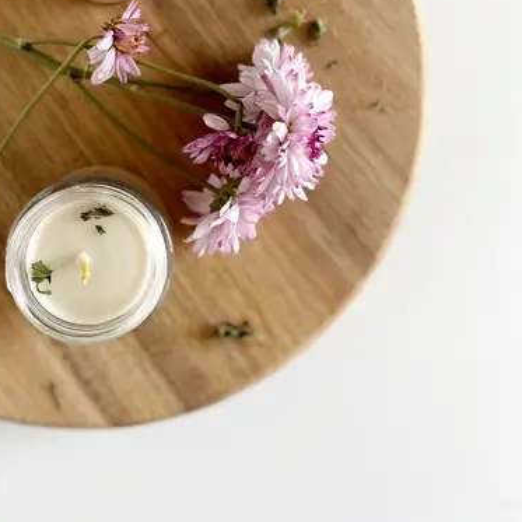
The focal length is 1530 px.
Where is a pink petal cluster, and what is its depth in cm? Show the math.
Position in the image: (259, 149)
Edges: (209, 252), (304, 56)
Apparent size = sqrt((304 - 209)^2 + (252 - 56)^2) = 218 px
True size ≈ 9.2 cm
Distance from the camera = focal length * true size / apparent size = 1530 * 9.2 / 218 = 64.6 cm
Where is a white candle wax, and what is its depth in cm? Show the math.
Position in the image: (95, 249)
Edges: (83, 323), (97, 195)
Apparent size = sqrt((97 - 83)^2 + (323 - 195)^2) = 129 px
True size ≈ 5.8 cm
Distance from the camera = focal length * true size / apparent size = 1530 * 5.8 / 129 = 68.8 cm
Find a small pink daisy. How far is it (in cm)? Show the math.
Position in the image: (119, 46)
Edges: (98, 84), (139, 6)
Apparent size = sqrt((139 - 98)^2 + (84 - 6)^2) = 88 px
True size ≈ 3.6 cm
Distance from the camera = focal length * true size / apparent size = 1530 * 3.6 / 88 = 62.6 cm
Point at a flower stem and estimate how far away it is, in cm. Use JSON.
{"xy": [28, 112], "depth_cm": 71.3}
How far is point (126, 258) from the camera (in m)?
0.685
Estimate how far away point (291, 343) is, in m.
0.723
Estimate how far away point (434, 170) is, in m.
0.812
